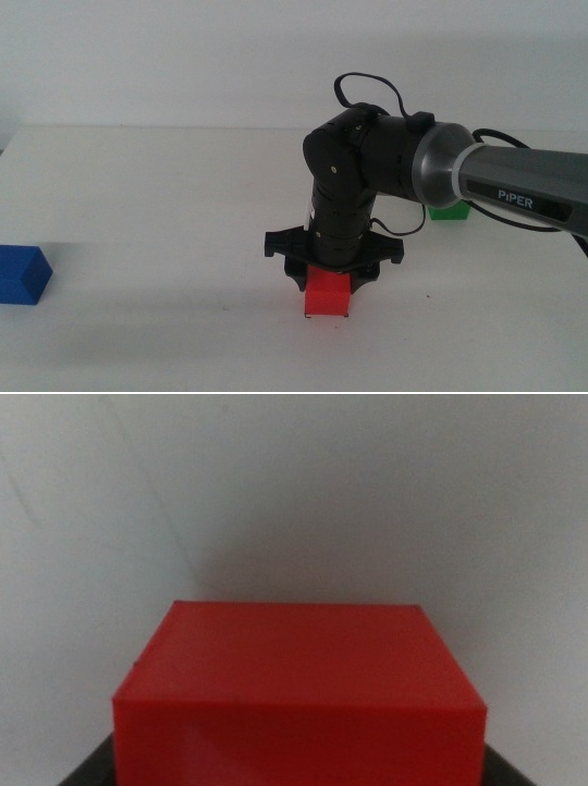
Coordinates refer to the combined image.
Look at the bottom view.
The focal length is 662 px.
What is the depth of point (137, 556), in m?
0.140
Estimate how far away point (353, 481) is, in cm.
13.3
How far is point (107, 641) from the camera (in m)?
0.146
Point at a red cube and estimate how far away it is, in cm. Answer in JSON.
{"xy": [295, 739], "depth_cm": 9.3}
